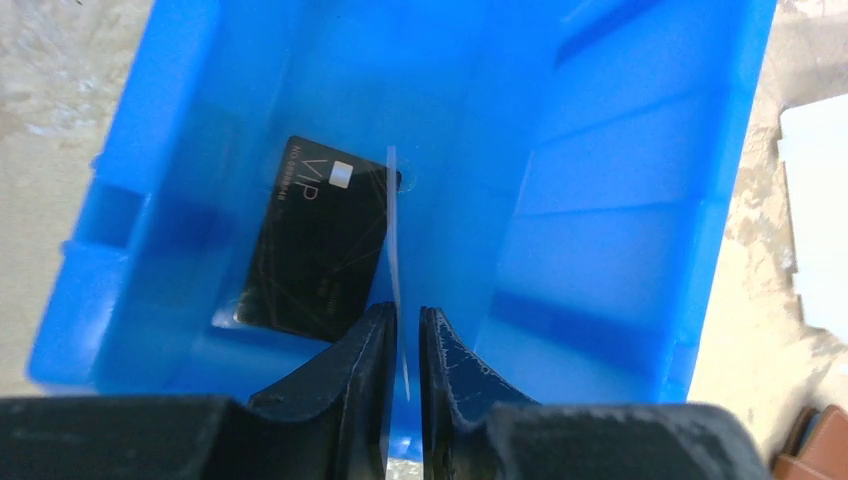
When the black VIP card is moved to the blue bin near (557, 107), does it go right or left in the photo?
right
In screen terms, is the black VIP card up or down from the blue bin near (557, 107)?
down
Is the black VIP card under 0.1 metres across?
Yes
